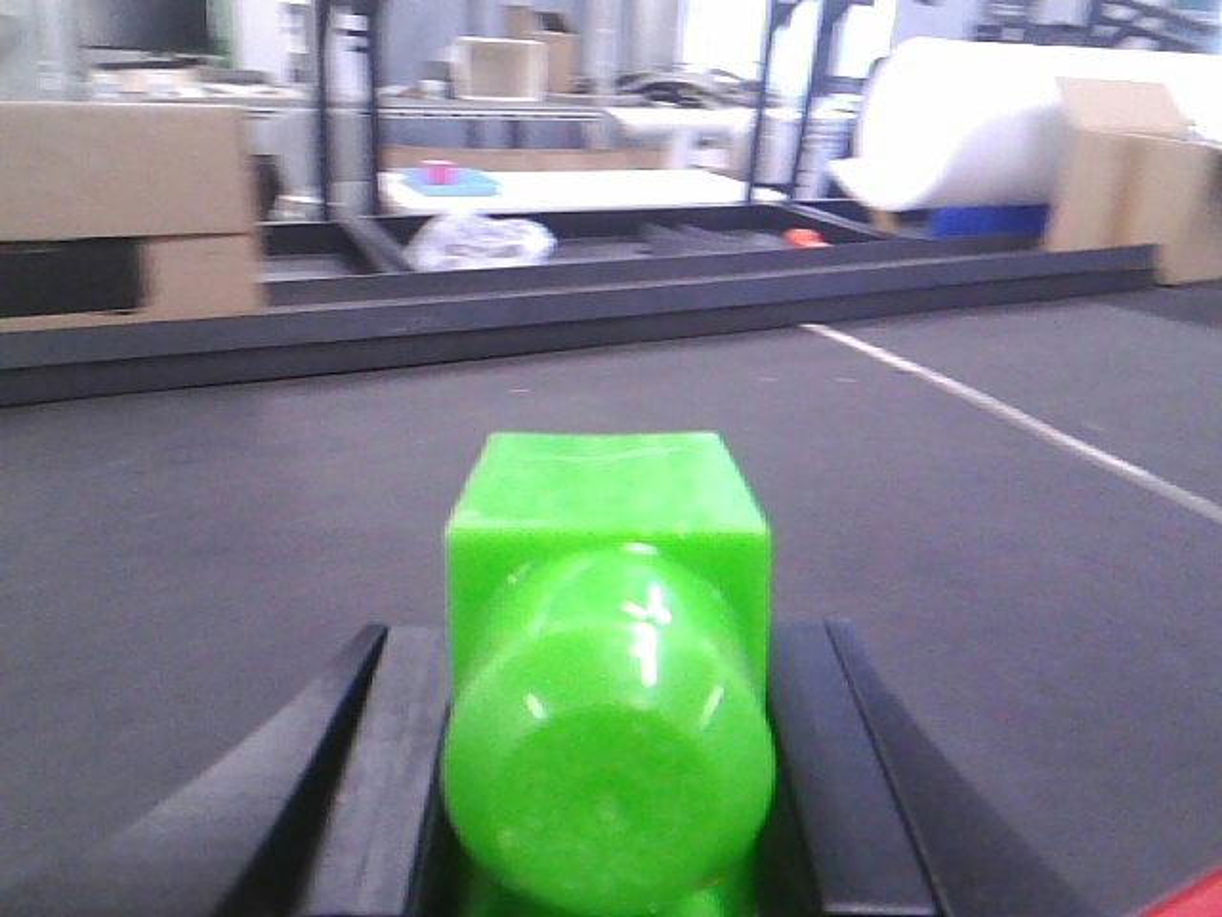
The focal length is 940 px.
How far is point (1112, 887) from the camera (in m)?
0.466
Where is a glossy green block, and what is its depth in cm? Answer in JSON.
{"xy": [608, 763], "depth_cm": 8.6}
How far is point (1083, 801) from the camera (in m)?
0.519
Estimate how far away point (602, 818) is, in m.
0.087
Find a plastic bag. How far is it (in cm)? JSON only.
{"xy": [455, 239], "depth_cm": 180.2}
